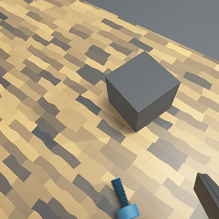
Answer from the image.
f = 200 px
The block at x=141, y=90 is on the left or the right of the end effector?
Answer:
Right, I think.
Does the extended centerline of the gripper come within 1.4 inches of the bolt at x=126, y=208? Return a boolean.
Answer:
false
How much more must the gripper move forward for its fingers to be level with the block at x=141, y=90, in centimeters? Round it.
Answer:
7 centimeters from the fingertips.
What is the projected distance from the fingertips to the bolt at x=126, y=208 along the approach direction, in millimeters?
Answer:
About 26 millimeters.
